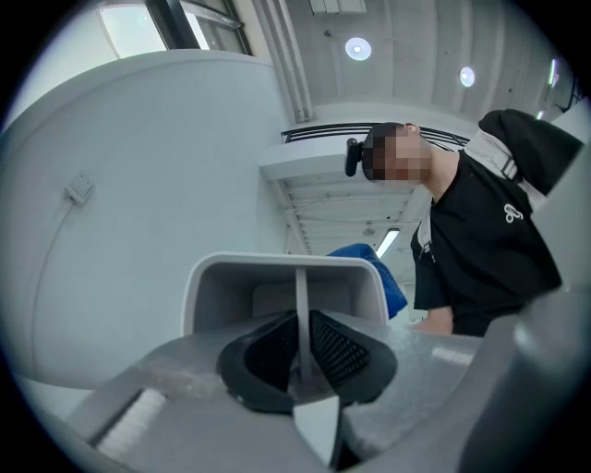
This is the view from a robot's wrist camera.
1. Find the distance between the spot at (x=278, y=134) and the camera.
70.9 inches.
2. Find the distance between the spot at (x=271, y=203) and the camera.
62.7 inches.
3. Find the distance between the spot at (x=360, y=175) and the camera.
60.6 inches.
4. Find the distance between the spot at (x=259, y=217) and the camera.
51.4 inches.
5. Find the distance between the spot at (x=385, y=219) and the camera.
83.3 inches.
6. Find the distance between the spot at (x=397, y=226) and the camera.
83.2 inches.
